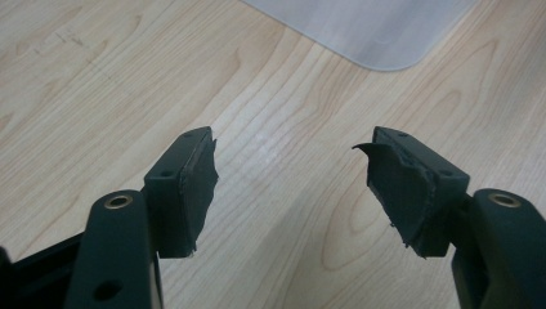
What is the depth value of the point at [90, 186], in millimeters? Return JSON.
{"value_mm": 160}
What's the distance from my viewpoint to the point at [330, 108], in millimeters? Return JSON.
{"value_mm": 165}
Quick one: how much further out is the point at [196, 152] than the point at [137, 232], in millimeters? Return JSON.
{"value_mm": 28}
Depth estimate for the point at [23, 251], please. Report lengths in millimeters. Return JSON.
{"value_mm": 146}
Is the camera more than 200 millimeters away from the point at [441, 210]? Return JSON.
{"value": false}
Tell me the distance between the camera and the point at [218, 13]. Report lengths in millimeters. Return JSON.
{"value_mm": 215}
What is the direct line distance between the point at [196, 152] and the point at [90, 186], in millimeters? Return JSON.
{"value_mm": 109}
